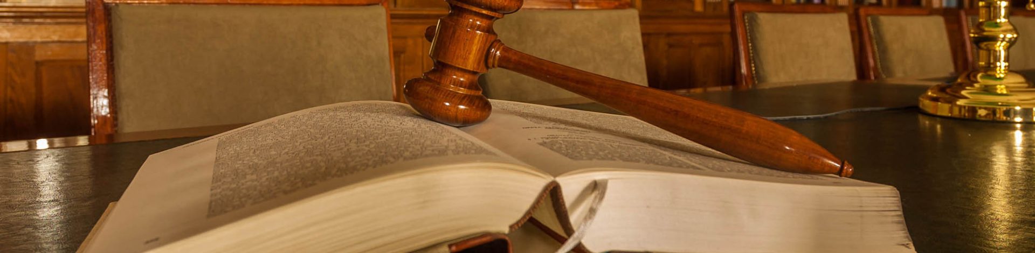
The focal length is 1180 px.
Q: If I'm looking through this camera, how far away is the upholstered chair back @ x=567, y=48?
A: Looks like 226 cm.
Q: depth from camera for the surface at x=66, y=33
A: 286 cm or so.
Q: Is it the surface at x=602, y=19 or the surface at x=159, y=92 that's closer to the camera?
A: The surface at x=159, y=92, by the look of it.
